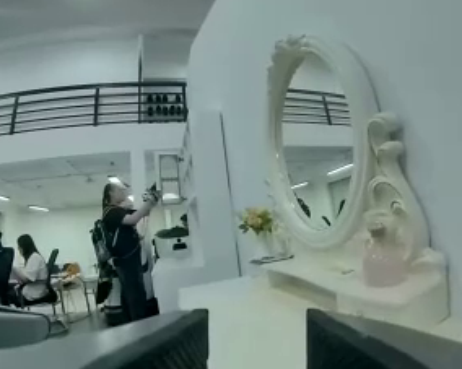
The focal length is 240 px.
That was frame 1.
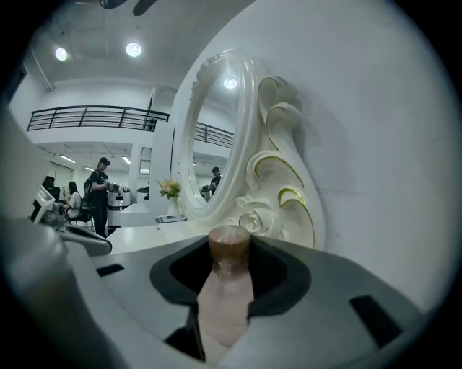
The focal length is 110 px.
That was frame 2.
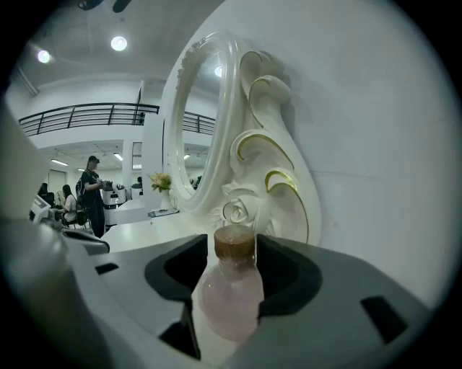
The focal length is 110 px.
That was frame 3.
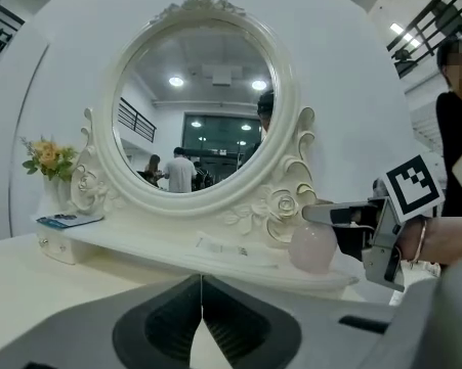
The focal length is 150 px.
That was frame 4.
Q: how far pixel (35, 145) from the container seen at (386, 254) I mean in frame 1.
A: roughly 464.3 cm
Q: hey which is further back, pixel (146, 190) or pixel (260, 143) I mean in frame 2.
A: Pixel (146, 190), it's more distant.
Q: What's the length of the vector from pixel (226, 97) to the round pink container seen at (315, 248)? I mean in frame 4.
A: I get 498.5 cm.
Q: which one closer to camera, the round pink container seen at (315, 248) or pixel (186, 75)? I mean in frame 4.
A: The round pink container seen at (315, 248) is closest.
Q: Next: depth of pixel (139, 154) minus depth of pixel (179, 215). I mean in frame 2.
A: Depth difference is 190.0 cm.
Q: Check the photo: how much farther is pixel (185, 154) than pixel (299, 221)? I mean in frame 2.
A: Pixel (185, 154) is farther by 44.2 cm.
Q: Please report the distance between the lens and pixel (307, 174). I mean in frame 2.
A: That's 12.1 cm.
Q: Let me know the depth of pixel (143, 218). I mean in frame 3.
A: About 101.2 cm.
